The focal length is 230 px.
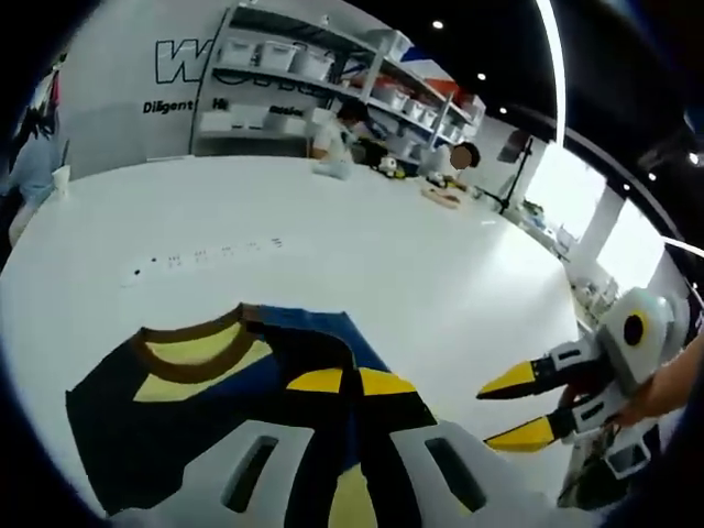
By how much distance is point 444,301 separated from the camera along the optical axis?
362 millimetres

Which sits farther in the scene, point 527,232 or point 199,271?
point 527,232

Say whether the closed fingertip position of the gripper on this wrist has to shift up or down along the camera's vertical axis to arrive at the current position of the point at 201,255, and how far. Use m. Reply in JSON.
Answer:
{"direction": "up", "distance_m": 0.062}

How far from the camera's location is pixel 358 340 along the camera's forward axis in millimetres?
244

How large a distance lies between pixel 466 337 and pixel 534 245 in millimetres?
1226

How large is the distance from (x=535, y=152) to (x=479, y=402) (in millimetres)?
6187

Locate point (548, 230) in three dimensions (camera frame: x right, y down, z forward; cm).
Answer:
(292.0, -50.7, 264.2)

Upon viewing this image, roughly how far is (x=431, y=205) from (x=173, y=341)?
2.987 ft

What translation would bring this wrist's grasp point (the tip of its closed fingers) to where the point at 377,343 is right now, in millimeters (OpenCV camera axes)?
(27, 41, 131)

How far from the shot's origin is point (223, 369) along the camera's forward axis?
0.17 m

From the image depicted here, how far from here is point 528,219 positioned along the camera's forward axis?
2497 mm

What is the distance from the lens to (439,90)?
10.549ft

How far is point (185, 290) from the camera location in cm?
21.8

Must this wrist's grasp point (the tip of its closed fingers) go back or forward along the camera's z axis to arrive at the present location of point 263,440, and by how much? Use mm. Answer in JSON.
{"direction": "back", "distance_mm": 76}

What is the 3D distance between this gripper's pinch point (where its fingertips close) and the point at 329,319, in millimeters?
140

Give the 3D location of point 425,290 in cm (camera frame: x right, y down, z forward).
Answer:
(11.2, 4.4, 37.0)

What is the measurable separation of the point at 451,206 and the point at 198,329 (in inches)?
39.89

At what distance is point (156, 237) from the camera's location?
0.27 meters

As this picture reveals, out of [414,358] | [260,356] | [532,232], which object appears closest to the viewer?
[260,356]

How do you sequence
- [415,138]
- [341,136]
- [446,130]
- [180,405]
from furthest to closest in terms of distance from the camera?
[415,138], [446,130], [341,136], [180,405]

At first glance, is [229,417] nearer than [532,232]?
Yes

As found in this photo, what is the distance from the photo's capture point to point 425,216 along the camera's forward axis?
0.72 meters

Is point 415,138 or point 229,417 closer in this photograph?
point 229,417

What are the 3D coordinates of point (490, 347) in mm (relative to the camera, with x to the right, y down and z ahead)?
(204, 127, 299)

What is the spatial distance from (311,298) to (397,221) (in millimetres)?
381

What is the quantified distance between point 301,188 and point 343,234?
23.5cm

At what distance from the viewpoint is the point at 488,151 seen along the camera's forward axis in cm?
430.7
